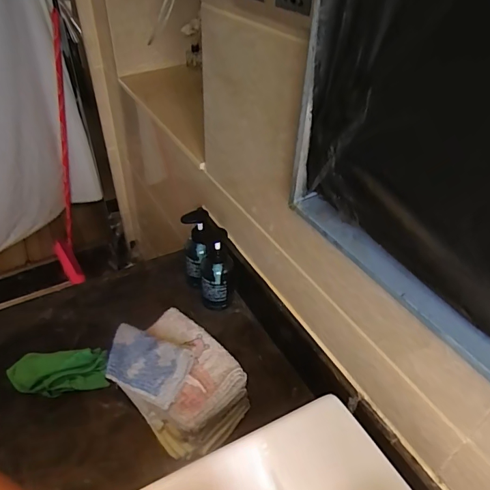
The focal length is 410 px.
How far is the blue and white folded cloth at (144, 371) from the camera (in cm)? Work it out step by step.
Edge pixels: (111, 347), (182, 383)
True span ≈ 11.5 cm
Apparent span = sqrt((182 - 111)^2 + (383 - 347)^2) = 80 px
Depth = focal length * true span / apparent span = 410 * 11.5 / 80 = 58.9 cm
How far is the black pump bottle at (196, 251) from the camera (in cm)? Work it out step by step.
Edge pixels: (194, 210), (196, 286)
True span ≈ 14.9 cm
Apparent span = sqrt((196 - 194)^2 + (286 - 210)^2) = 76 px
Depth = focal length * true span / apparent span = 410 * 14.9 / 76 = 80.4 cm
